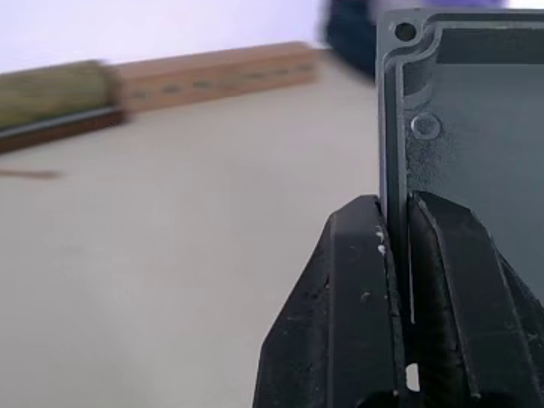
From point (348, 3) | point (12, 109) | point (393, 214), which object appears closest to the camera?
point (393, 214)

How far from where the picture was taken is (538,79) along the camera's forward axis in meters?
0.112

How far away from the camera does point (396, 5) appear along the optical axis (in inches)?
24.28

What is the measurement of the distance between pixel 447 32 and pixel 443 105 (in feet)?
0.046

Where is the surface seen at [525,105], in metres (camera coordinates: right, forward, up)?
(0.050, 0.111, 0.019)

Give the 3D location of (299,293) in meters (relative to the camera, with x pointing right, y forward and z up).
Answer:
(0.003, 0.072, -0.011)

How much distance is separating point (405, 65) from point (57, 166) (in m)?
0.395

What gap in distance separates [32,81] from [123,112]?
0.240 ft

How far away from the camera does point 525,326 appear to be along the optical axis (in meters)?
0.063

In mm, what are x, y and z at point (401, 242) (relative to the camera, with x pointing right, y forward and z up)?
(20, 91, -6)

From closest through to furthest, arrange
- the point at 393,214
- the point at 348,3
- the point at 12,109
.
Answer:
1. the point at 393,214
2. the point at 12,109
3. the point at 348,3

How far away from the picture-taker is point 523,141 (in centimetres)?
10.9

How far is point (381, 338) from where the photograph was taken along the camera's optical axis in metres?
0.062

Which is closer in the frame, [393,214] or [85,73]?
[393,214]

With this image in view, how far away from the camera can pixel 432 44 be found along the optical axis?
4.13 inches

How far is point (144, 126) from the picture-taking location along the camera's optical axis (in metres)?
0.513

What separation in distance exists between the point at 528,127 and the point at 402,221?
38mm

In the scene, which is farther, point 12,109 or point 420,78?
point 12,109

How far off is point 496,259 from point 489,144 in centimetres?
4.6

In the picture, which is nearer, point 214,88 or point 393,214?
point 393,214

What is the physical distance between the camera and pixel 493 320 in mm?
62

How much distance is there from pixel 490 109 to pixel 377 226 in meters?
0.048

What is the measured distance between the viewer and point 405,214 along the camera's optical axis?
93 millimetres
